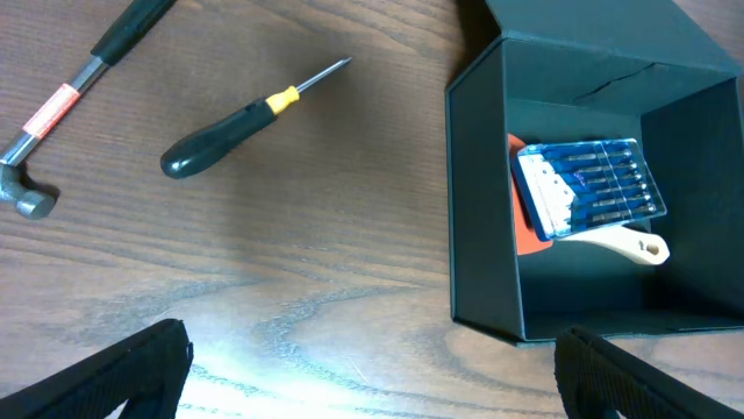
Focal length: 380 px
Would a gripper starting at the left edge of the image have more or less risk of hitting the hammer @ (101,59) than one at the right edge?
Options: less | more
more
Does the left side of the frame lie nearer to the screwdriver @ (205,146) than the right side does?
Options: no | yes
yes
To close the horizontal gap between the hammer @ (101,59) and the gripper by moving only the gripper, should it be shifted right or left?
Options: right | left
left
